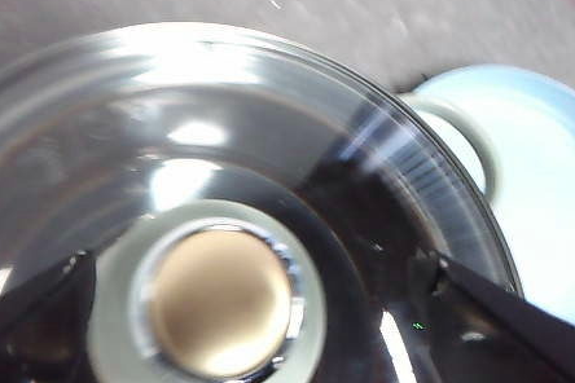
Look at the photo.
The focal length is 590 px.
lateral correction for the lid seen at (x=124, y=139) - left
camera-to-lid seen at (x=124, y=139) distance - 26.7 cm
